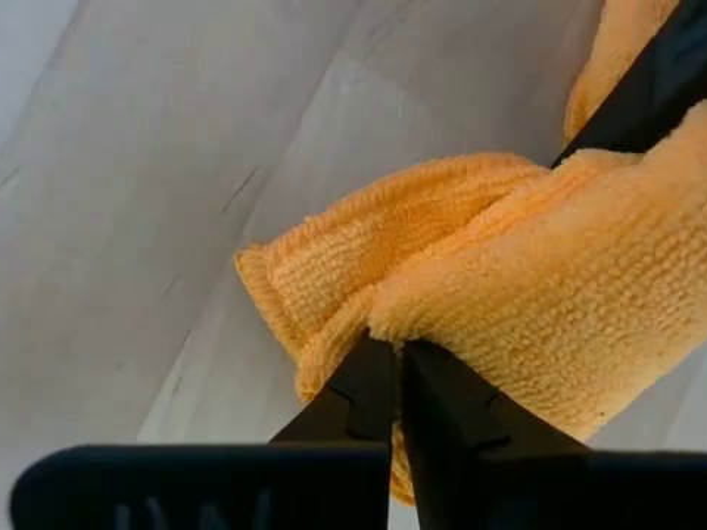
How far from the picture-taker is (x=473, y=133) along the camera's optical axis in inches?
4.06

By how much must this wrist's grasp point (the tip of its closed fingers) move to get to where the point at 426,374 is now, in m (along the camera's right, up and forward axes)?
(0.002, 0.002, -0.031)

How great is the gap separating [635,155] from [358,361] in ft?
0.22

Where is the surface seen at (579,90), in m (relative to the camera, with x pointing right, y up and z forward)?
(0.052, 0.040, 0.109)

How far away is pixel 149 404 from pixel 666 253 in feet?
0.33

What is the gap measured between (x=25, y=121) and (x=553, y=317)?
100 millimetres

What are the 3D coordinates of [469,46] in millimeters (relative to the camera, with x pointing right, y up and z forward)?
(24, 46, 101)

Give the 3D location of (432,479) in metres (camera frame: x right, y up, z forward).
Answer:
(0.012, -0.034, 0.075)

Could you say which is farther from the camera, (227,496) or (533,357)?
(533,357)

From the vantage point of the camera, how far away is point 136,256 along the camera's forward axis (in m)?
0.09

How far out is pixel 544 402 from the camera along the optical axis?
94 mm

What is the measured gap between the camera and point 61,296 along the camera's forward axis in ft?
0.28

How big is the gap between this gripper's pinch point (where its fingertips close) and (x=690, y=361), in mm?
83

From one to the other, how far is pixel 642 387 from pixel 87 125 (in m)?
0.12

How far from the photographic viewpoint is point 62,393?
0.289 ft

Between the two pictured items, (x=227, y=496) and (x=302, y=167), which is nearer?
(x=227, y=496)

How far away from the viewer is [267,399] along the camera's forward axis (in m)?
0.10

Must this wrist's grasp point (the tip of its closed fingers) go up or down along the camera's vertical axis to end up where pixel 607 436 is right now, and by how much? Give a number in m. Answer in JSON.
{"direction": "down", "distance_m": 0.025}

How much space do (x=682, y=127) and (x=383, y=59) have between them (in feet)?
0.19

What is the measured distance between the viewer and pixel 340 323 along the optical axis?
0.10 m

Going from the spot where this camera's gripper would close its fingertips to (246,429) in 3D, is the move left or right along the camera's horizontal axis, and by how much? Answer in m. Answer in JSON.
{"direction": "left", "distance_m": 0.032}

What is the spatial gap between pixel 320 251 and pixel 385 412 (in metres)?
0.04

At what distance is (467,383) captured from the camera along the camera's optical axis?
75 millimetres

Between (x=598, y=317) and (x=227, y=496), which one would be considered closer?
(x=227, y=496)

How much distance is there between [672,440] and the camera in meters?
0.13
